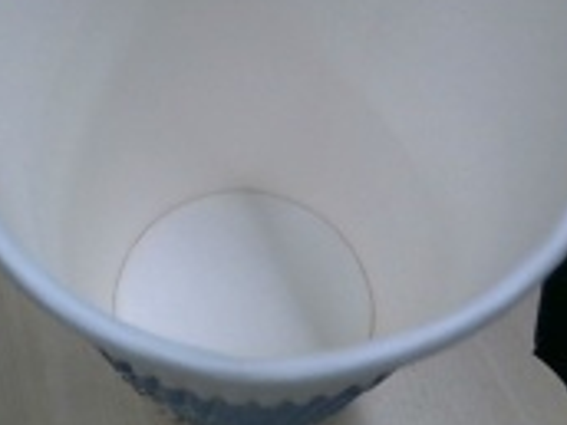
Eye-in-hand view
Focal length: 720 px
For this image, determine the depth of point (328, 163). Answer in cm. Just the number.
13.7
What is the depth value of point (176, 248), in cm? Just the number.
15.1
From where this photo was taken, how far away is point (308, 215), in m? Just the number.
0.158
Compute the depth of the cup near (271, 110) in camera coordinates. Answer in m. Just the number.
0.128
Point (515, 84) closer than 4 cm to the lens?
No
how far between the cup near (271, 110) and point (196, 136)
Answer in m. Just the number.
0.016
